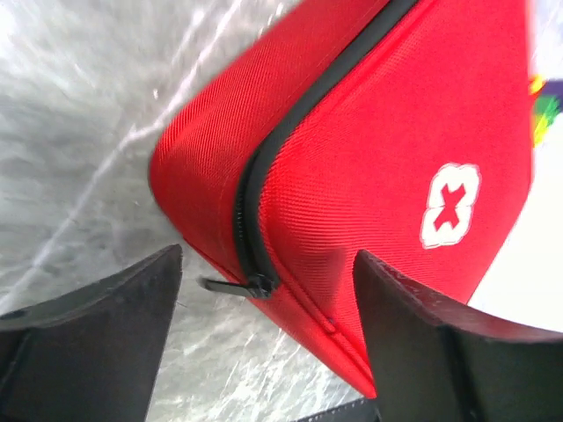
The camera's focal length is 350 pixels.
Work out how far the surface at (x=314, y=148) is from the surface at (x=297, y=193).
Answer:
The distance is about 0.7 inches.
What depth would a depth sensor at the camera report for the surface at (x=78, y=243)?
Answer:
6.7 inches from the camera.
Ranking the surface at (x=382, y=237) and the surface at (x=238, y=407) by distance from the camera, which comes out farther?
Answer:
That's the surface at (x=238, y=407).
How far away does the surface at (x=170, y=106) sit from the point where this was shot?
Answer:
I'd estimate 7.2 inches.
